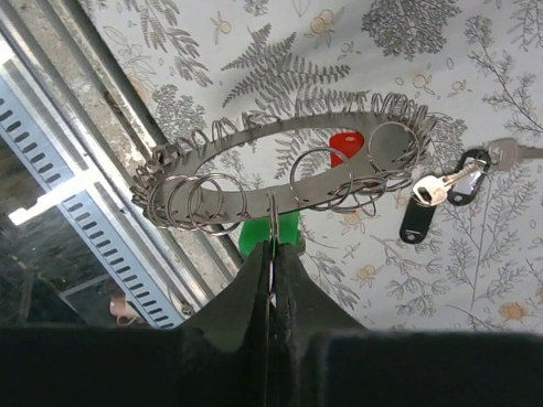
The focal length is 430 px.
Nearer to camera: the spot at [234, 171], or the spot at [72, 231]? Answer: The spot at [234, 171].
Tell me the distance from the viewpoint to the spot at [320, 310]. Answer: 3.3 inches.
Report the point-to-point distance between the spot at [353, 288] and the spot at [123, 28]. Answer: 11.4 inches.
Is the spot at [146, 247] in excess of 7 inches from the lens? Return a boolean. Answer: True
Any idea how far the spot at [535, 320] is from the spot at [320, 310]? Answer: 14.9 inches.
